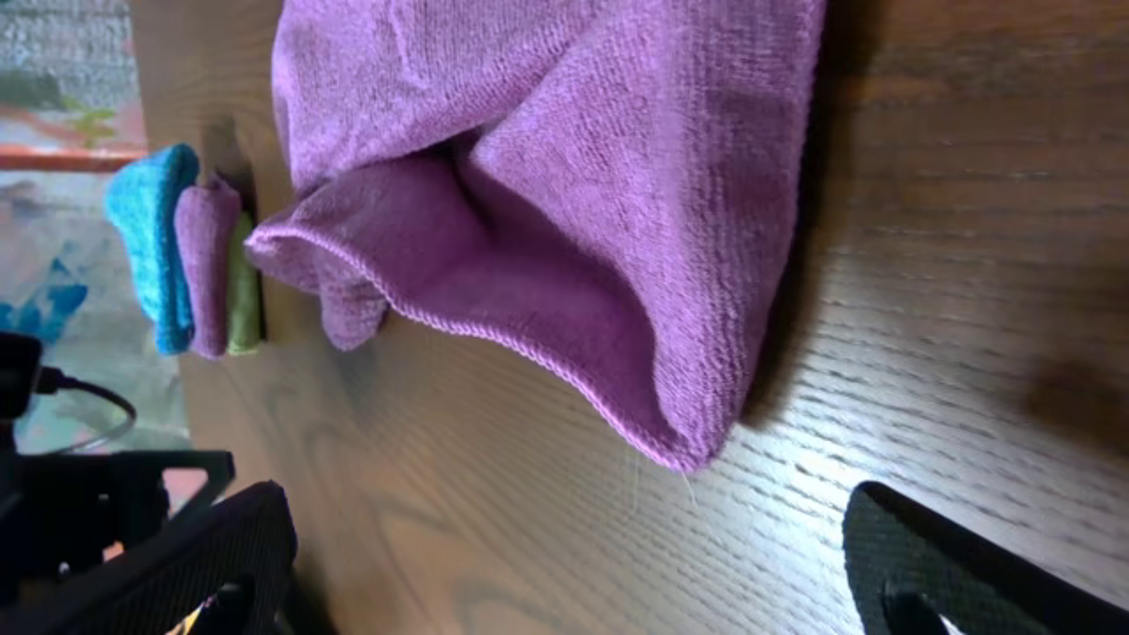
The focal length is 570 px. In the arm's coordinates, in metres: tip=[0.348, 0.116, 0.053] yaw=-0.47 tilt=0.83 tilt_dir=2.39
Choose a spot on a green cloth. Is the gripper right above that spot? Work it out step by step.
Green cloth: at (244, 323)
Where the gripper would land: (714, 442)
Error right in the image ≈ -0.426 m
Error up in the image ≈ -0.051 m (measured parallel to the ground, though from here the point appears above the landing spot)
Image right, in the arm's axes = (cos(yaw), sin(yaw)) = (cos(-0.47), sin(-0.47)) = (0.892, -0.453)
Image up, in the arm's axes = (-sin(yaw), cos(yaw)) = (0.453, 0.892)
Move = error right * image right + error up * image up = -0.426 * (0.892, -0.453) + (-0.051) * (0.453, 0.892) = (-0.403, 0.147) m
Goal = tip + move = (0.348, 0.116) + (-0.403, 0.147) = (-0.055, 0.263) m
Distance to move = sqrt((-0.403)^2 + 0.147^2) = 0.429 m
Lined up (within 0.02 m)? 0.429 >= 0.02, so no
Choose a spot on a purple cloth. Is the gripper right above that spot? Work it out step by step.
Purple cloth: at (542, 147)
Where the gripper would land: (714, 442)
Error right in the image ≈ -0.054 m
Error up in the image ≈ 0.065 m
Image right, in the arm's axes = (cos(yaw), sin(yaw)) = (cos(-0.47), sin(-0.47)) = (0.892, -0.453)
Image up, in the arm's axes = (-sin(yaw), cos(yaw)) = (0.453, 0.892)
Move = error right * image right + error up * image up = -0.054 * (0.892, -0.453) + 0.065 * (0.453, 0.892) = (-0.019, 0.082) m
Goal = tip + move = (0.348, 0.116) + (-0.019, 0.082) = (0.329, 0.198) m
Distance to move = sqrt((-0.019)^2 + 0.082^2) = 0.084 m
Lined up (within 0.02 m)? 0.084 >= 0.02, so no
